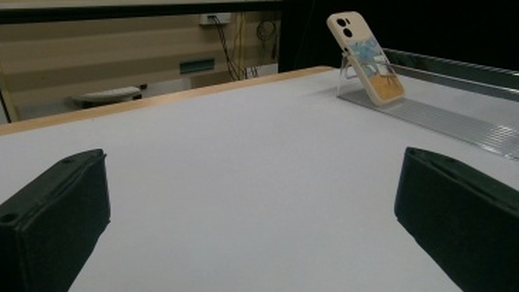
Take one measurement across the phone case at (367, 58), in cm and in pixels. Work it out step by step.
True span ≈ 16.7 cm
Endpoints: (340, 13), (392, 101)
Span in the image = √((392 − 340)² + (101 − 13)²) = 102 px
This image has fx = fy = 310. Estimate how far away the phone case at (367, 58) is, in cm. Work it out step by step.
Depth = focal length × true span ÷ span in the image = 310 × 16.7 ÷ 102 = 50.8 cm
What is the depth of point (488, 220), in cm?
6.5
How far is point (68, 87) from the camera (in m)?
1.39
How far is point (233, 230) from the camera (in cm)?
23.9
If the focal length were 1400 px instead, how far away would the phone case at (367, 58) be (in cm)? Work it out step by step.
Depth = focal length × true span ÷ span in the image = 1400 × 16.7 ÷ 102 = 229.2 cm
